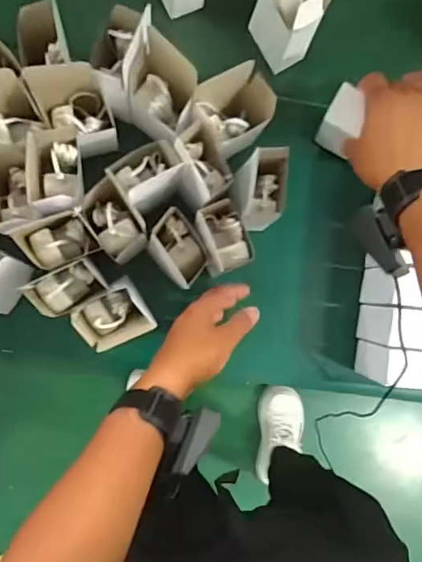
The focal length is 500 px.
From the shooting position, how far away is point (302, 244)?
2.166 ft

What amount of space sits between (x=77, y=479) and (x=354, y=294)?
0.41 meters

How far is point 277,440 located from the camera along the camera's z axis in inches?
49.53

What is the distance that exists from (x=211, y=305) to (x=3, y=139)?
10.89 inches

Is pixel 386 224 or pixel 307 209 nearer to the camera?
pixel 386 224

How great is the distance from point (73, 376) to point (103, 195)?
1.22 meters

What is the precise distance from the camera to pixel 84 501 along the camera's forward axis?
374 millimetres

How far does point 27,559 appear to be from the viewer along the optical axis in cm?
33.8

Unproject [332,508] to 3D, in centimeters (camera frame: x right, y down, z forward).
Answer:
(15.7, 29.6, 62.2)

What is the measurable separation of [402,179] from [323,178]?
225 millimetres

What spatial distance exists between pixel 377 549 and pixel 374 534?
50 millimetres

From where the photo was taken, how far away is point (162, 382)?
1.469 feet

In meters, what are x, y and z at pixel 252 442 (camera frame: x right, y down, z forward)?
(0.113, 0.448, 1.345)

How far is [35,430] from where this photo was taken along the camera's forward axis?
1604mm

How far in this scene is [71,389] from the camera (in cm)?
162.8

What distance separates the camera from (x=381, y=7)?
0.66 metres

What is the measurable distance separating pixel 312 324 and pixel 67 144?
36.1cm

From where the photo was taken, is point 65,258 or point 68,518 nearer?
point 68,518

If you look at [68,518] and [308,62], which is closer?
[68,518]

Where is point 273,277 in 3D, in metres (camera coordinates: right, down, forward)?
(0.081, -0.001, 0.672)

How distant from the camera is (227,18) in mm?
743

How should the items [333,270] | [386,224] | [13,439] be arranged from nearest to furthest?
[386,224], [333,270], [13,439]

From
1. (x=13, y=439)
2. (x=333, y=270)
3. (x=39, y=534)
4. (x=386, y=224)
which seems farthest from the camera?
(x=13, y=439)
